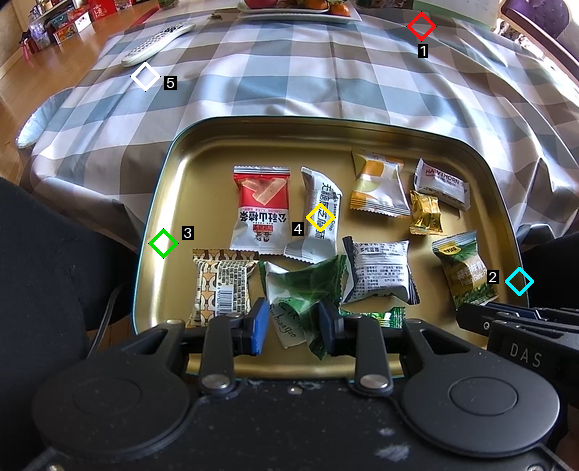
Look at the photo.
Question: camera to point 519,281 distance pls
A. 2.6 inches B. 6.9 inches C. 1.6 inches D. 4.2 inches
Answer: B

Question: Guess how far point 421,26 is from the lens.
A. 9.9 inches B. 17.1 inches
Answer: B

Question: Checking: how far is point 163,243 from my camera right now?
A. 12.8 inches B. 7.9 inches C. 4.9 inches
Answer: B

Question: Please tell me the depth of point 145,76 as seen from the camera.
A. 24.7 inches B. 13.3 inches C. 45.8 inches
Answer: B

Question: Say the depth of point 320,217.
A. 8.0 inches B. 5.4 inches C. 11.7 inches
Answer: A

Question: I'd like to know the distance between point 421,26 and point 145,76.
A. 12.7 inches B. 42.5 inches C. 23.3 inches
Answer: C

